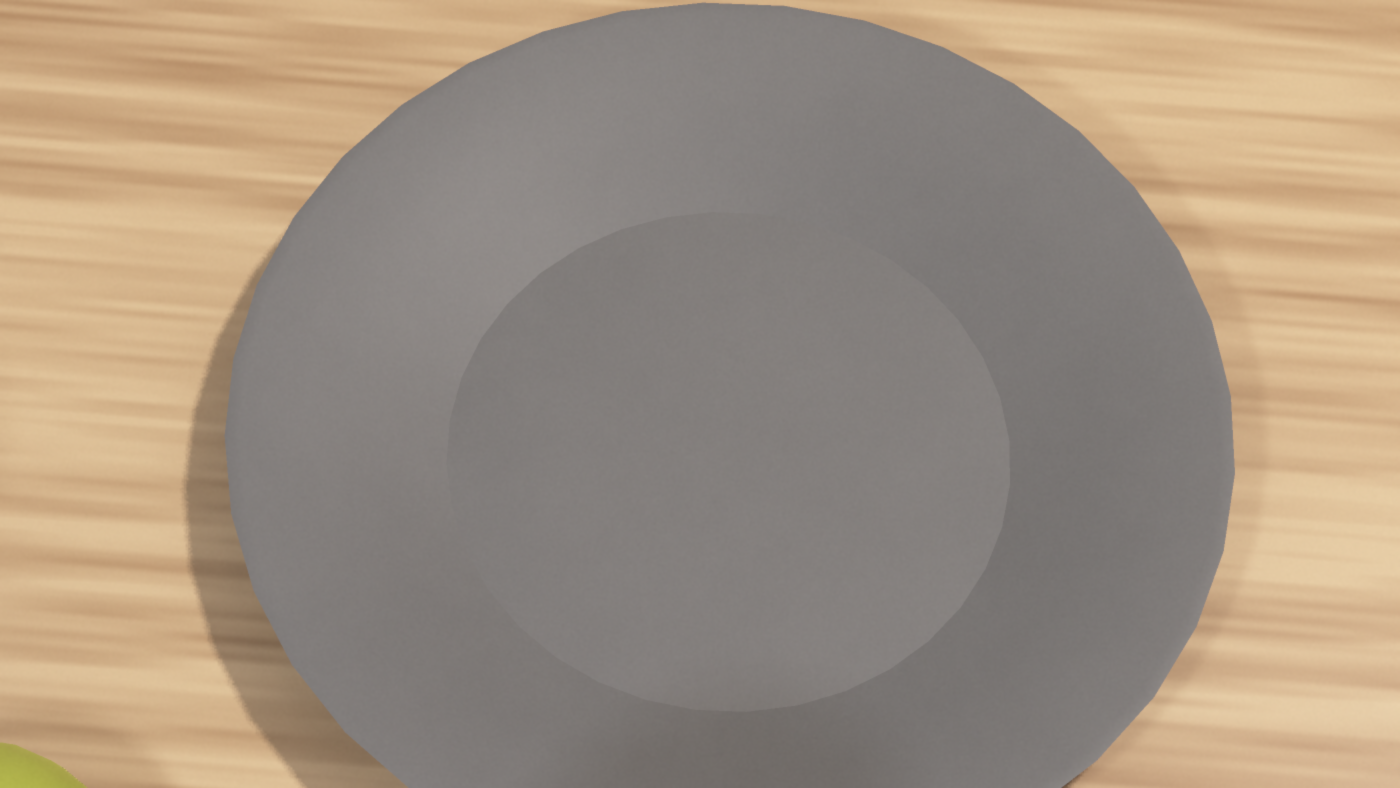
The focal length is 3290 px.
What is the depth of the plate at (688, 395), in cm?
67.4
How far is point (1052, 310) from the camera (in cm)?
69.4
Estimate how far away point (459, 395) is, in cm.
68.8
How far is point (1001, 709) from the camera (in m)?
0.647
